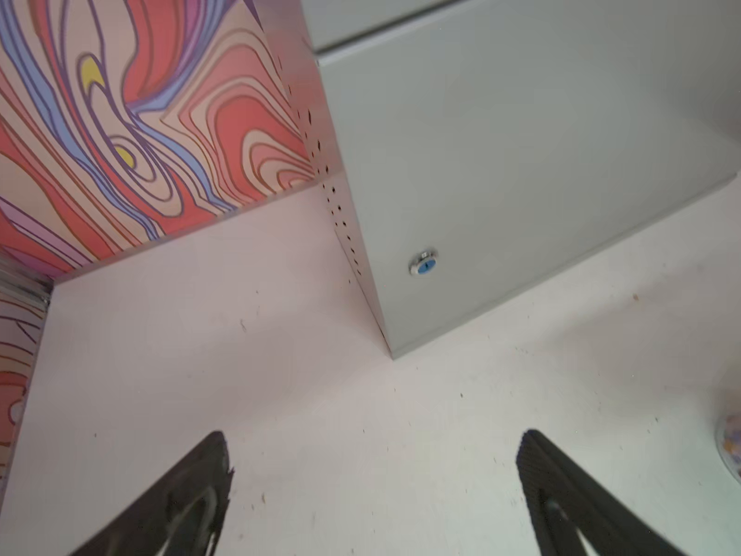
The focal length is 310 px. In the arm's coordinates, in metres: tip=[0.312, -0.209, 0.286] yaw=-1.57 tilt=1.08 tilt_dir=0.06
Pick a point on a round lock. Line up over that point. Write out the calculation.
Round lock: at (423, 262)
Going straight down, the gripper lands at: (400, 489)
Offset right in the picture ≈ 0.030 m
Offset up in the picture ≈ 0.131 m
Picture right, in the arm's axes = (cos(yaw), sin(yaw)) = (cos(-1.57), sin(-1.57)) = (0.001, -1.000)
Picture up, in the arm's axes = (-sin(yaw), cos(yaw)) = (1.000, 0.001)
Move = offset right × picture right + offset up × picture up = 0.030 × (0.001, -1.000) + 0.131 × (1.000, 0.001) = (0.131, -0.030) m
Target = tip + move = (0.312, -0.209) + (0.131, -0.030) = (0.443, -0.239) m
Distance to move = √(0.131² + (-0.030)²) = 0.134 m
Lined up before the move (within 0.02 m)? 0.134 ≥ 0.02, so no
